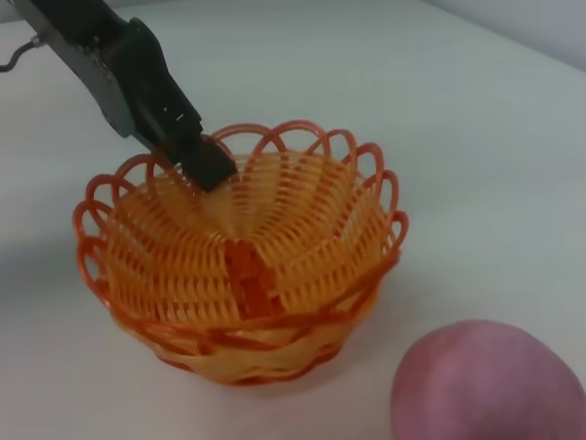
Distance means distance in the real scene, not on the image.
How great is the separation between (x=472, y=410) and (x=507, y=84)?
0.397 metres

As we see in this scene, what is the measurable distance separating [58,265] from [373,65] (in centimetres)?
33.5

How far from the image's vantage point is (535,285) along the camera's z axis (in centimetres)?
37.6

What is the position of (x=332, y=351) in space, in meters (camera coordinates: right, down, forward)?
(0.016, 0.054, 0.326)

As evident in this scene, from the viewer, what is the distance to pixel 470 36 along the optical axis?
0.697 meters

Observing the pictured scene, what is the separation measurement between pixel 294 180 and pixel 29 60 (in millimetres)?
381

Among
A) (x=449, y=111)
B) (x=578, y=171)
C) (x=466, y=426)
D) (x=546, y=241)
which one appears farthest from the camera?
(x=449, y=111)

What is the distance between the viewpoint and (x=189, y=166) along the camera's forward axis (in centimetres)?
37.3

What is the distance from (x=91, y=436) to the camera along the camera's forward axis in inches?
11.89

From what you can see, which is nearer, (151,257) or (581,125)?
(151,257)

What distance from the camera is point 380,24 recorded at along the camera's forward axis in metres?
0.736

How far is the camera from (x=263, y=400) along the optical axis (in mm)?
315

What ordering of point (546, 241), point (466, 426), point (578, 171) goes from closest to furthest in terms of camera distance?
point (466, 426) → point (546, 241) → point (578, 171)

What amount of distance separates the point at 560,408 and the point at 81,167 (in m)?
0.342

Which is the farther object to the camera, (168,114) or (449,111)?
(449,111)

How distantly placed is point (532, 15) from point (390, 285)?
37.7 cm

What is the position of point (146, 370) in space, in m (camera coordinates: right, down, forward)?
(-0.061, 0.063, 0.334)

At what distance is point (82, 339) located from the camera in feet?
1.158

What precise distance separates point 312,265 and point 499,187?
0.151 metres

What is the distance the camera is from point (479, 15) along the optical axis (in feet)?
2.375

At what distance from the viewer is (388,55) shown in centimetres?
66.5

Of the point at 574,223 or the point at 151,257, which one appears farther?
the point at 574,223

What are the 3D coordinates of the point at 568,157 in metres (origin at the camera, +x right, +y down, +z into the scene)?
(0.168, -0.038, 0.491)
